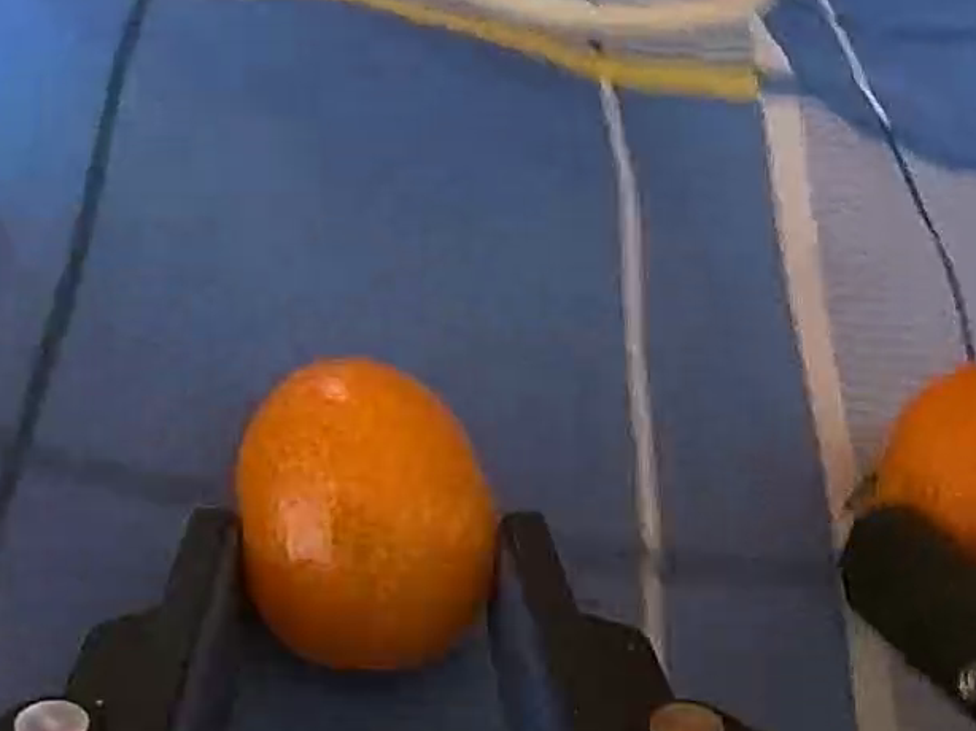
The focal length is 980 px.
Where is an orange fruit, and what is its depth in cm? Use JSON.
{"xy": [366, 512], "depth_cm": 10.3}
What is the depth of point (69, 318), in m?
0.145
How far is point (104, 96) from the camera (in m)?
0.162
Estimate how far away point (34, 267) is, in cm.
14.9
